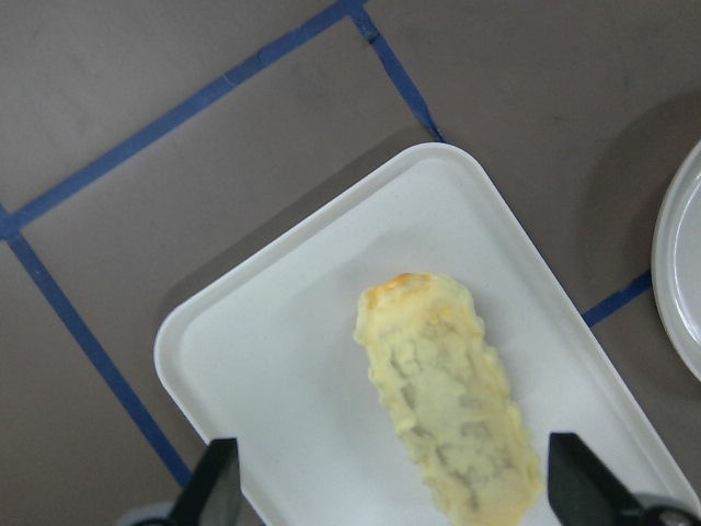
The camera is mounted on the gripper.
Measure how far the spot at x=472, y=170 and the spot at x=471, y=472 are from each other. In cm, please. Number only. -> 16.6
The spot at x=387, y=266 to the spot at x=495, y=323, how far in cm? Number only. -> 7.4
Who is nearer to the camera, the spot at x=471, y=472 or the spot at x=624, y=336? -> spot at x=471, y=472
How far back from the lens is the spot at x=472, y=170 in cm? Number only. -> 29.7
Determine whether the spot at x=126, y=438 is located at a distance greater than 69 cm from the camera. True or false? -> false
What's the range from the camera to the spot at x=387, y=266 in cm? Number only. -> 30.2
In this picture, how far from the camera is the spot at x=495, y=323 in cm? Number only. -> 30.6
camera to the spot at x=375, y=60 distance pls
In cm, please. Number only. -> 29.7
